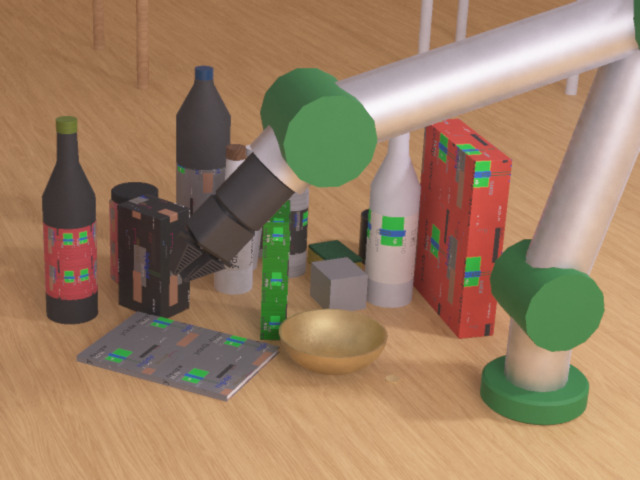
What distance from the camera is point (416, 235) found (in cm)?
197.3

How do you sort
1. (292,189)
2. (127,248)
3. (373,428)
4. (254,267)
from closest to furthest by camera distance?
(292,189), (373,428), (127,248), (254,267)

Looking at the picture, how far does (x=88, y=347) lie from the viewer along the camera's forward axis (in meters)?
1.80

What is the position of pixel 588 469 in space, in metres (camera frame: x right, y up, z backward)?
(0.330, -0.282, -1.589)

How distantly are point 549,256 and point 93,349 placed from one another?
64.1 centimetres

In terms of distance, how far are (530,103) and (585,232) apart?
1.50 m

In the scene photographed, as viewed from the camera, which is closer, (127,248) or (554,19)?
(554,19)

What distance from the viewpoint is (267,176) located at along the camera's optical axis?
1477mm

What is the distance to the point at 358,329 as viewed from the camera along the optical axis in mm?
1854

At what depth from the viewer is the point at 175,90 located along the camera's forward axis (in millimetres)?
3035

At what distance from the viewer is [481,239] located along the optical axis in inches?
72.73

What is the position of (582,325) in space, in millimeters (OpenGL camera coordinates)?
(334, -109, -1647)

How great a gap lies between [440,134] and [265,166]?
502 millimetres

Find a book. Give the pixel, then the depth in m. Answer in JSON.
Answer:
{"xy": [180, 355], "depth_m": 1.796}

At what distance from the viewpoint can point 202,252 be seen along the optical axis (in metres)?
1.54

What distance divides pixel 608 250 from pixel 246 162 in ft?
3.14

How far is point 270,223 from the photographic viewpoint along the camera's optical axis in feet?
5.91

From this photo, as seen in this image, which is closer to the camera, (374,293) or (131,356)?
(131,356)
